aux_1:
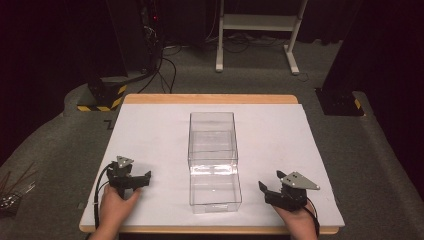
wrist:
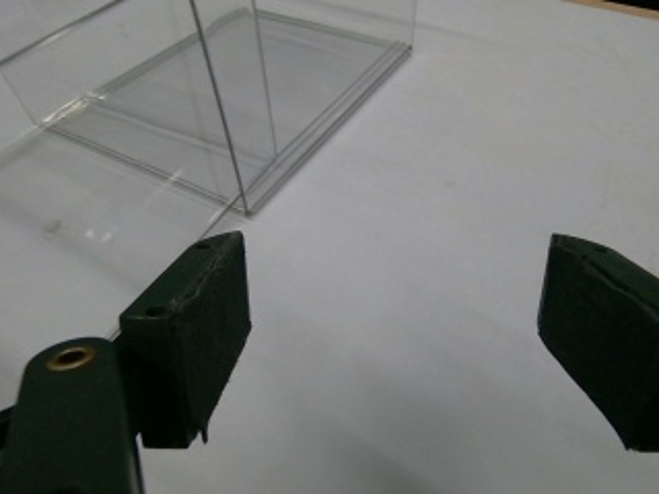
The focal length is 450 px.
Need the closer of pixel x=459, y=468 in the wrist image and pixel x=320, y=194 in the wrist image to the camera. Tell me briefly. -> Pixel x=459, y=468 in the wrist image.
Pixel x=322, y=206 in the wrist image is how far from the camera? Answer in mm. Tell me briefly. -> Depth: 217 millimetres.
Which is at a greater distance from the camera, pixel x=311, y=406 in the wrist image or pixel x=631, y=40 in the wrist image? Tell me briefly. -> I'd go with pixel x=631, y=40 in the wrist image.
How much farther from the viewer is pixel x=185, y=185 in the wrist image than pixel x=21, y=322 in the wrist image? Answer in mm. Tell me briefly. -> Around 47 millimetres deeper.
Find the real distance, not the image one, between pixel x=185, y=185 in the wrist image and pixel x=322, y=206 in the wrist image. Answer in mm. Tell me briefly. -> roughly 70 millimetres
